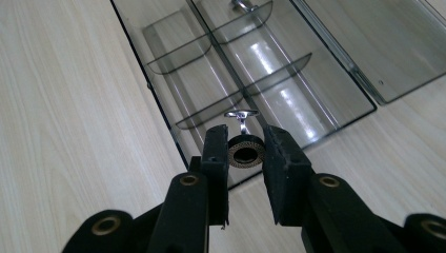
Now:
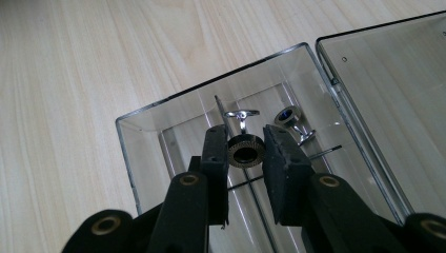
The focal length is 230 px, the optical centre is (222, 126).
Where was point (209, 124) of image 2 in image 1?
[181, 18]
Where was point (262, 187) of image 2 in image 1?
[224, 50]
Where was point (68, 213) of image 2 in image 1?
[73, 97]
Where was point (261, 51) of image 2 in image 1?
out of view
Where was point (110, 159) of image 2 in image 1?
[105, 54]
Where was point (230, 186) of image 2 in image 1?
[201, 53]
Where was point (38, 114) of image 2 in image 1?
[39, 33]
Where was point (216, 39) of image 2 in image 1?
out of view
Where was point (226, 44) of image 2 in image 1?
out of view
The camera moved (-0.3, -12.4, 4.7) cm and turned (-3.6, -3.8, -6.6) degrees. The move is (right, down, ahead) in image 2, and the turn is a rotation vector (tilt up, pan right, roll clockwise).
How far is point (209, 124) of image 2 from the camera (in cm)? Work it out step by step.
Match in image 1: (181, 18)
Lens distortion: small
Corrected for the turn = (181, 18) rotated by (3.6, 3.8, 6.6) degrees = (209, -2)
Shift in y = -2 − 124 = -126 px
Pixels from centre = -2 − 126 = -128 px
Depth = (focal length × move down − pixels from centre × move ahead) ÷ shift = (230 × (-12.4) − (-128) × 4.7) ÷ (-126) = (-2852 − (-601.6)) ÷ (-126) = -2250.4 ÷ (-126) = 17.9 cm
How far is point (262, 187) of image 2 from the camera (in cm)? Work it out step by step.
Match in image 1: (224, 50)
Lens distortion: small
Corrected for the turn = (224, 50) rotated by (3.6, 3.8, 6.6) degrees = (249, 35)
Shift in y = 35 − 187 = -152 px
Pixels from centre = 35 − 126 = -91 px
Depth = (focal length × move down − pixels from centre × move ahead) ÷ shift = (230 × (-12.4) − (-91) × 4.7) ÷ (-152) = (-2852 − (-427.7)) ÷ (-152) = -2424.3 ÷ (-152) = 15.9 cm
